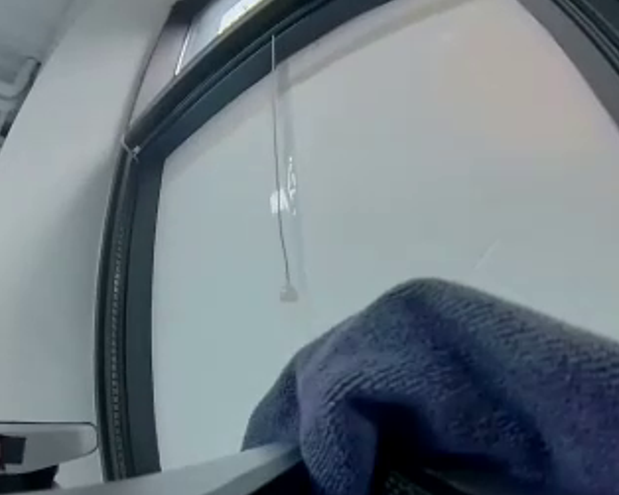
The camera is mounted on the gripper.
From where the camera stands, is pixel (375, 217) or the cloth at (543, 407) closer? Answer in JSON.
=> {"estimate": "cloth at (543, 407)"}
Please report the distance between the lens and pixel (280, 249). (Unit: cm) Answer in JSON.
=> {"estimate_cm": 38.3}
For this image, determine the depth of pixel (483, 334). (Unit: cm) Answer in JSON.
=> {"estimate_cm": 6.9}
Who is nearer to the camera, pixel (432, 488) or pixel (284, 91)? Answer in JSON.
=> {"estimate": "pixel (432, 488)"}
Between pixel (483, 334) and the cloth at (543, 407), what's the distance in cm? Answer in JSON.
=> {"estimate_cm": 2.5}
